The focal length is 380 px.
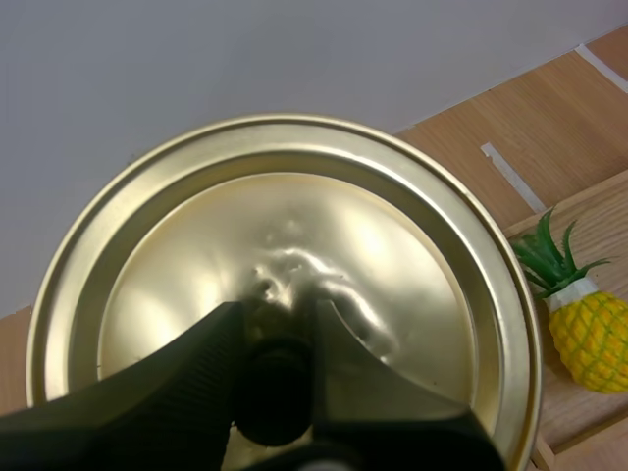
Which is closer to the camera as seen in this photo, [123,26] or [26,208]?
[123,26]

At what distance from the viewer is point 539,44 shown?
38.9 centimetres

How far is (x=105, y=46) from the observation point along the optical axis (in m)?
0.207

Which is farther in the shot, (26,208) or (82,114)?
(26,208)

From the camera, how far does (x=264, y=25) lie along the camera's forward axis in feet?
0.783

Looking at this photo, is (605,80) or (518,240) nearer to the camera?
(518,240)

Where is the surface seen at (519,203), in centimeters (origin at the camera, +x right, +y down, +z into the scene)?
(18.6, -2.9, 35.5)

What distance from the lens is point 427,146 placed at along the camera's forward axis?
39.4 centimetres

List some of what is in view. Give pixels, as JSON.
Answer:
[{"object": "golden lid", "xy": [392, 226]}]

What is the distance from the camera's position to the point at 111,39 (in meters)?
0.206

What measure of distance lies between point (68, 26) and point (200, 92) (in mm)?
82

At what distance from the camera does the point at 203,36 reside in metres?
0.227

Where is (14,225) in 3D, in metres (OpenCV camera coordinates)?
(-0.230, -0.007, 0.283)

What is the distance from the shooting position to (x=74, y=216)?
0.302 meters

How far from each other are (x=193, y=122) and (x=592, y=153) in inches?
14.49

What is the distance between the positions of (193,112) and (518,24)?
0.303 m

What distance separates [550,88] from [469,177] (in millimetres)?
147

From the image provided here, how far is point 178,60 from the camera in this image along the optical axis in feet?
0.764
